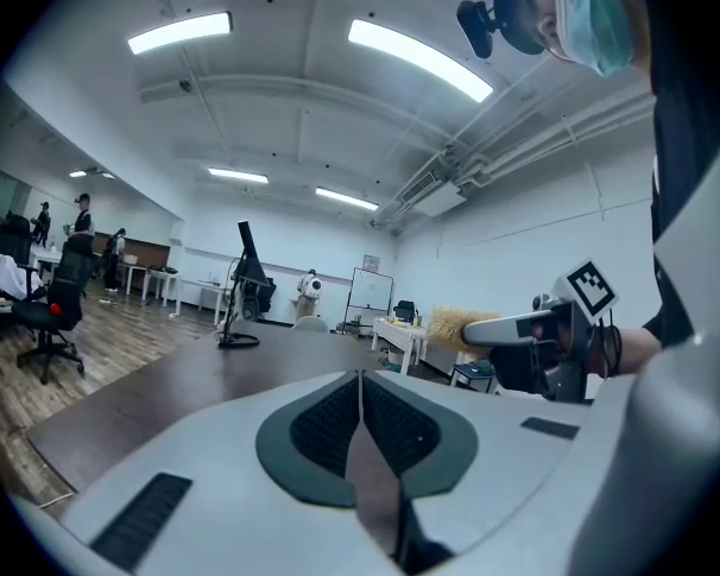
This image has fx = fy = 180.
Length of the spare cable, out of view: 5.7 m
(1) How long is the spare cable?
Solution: 5.7 m
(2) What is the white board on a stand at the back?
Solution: It looks like a whiteboard.
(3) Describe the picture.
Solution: A fisheye view over a gripper shows a dark tabletop in a large white room with desks, chairs and several people, and a masked person at the right holding a device near something tan and fuzzy.
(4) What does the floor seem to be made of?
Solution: The floor seems to be made of wood or wood-look planks.
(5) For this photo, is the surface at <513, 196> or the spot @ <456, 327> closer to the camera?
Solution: spot @ <456, 327>
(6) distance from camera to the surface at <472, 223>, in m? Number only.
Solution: 2.58
